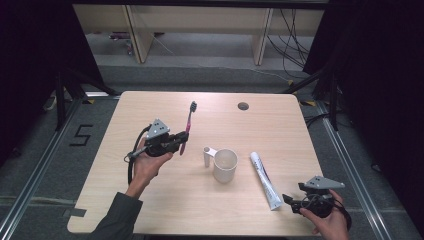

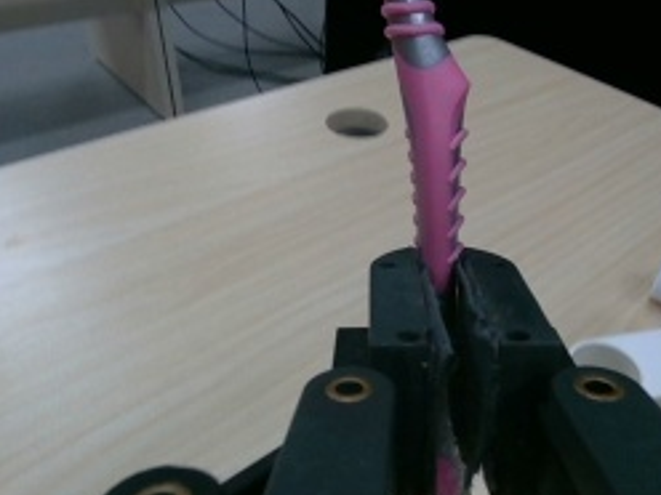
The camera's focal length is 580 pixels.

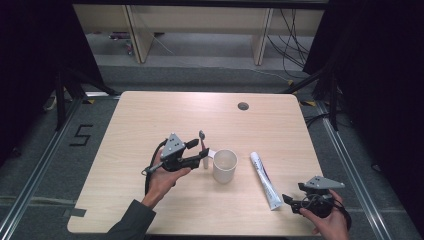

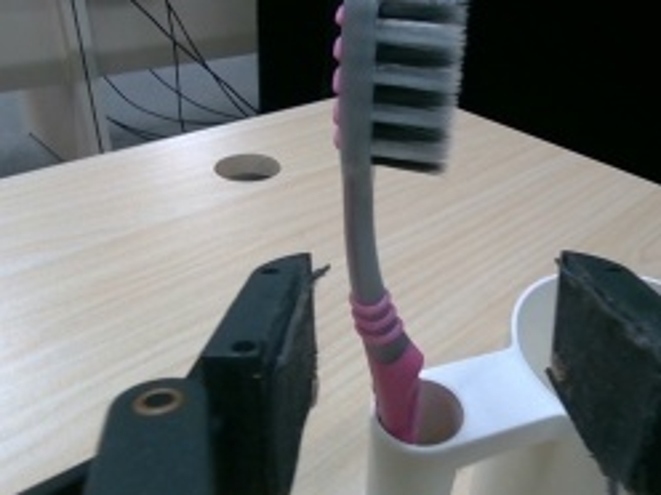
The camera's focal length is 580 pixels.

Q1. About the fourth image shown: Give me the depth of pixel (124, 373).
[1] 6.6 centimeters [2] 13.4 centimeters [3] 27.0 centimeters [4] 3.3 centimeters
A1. 3

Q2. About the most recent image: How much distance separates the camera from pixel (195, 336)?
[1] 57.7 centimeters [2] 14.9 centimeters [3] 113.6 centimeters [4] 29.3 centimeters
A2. 4

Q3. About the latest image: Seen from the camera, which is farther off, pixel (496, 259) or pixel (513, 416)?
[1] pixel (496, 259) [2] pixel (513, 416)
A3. 1

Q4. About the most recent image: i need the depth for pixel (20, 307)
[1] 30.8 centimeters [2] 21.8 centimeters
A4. 1

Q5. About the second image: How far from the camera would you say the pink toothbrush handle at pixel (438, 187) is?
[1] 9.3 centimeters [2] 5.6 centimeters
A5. 1

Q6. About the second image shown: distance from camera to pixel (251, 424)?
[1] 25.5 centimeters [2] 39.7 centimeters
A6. 1

